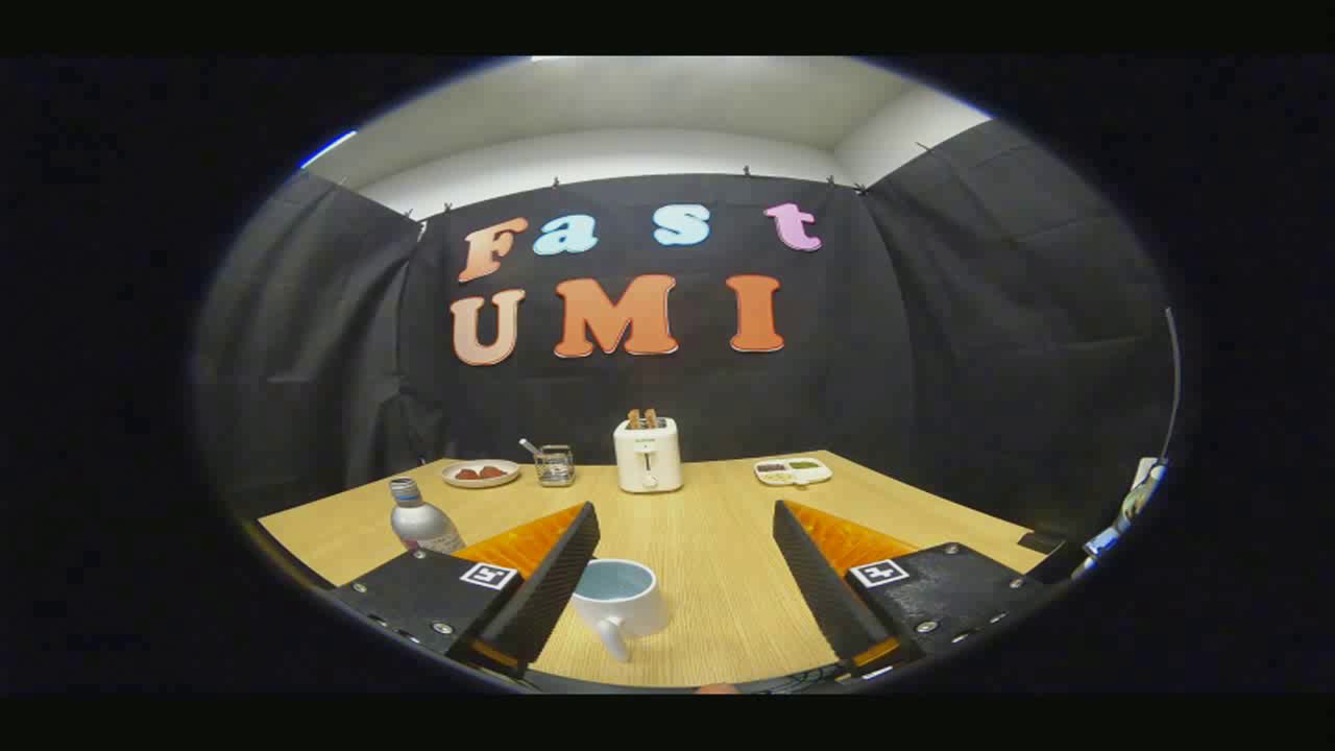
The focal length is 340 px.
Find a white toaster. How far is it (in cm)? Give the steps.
Pixel: (648, 455)
Edges: (617, 458), (678, 453)
Size in the image = sqrt((678 - 617)^2 + (458 - 453)^2) = 61 px
Real size: about 11.7 cm
Depth = focal length * real size / size in the image = 340 * 11.7 / 61 = 65.2 cm
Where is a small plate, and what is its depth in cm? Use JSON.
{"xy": [480, 474], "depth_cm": 73.3}
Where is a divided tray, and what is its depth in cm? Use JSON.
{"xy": [793, 470], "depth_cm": 66.6}
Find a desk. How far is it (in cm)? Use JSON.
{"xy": [720, 563], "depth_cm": 35.4}
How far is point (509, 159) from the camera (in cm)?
101.8
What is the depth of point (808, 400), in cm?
89.3
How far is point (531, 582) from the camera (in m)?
0.077
